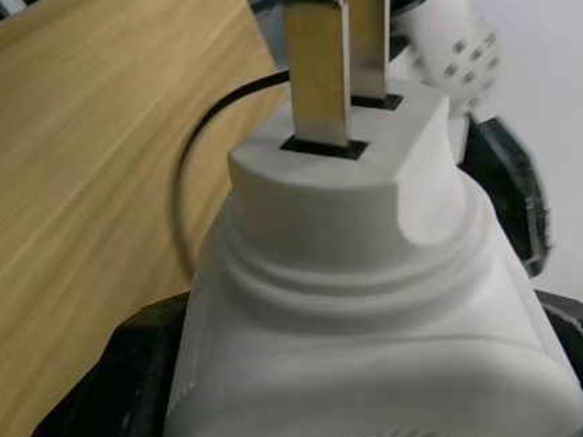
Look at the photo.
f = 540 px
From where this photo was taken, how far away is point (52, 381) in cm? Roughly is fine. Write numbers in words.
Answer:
Twenty-eight centimetres.
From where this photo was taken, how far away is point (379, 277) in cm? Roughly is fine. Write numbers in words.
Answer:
Six centimetres.
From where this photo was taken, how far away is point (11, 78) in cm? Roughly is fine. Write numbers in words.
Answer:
Thirty centimetres.
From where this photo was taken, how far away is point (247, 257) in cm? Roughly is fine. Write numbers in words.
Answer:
Seven centimetres.
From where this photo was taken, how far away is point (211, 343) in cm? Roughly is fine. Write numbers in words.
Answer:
Seven centimetres.
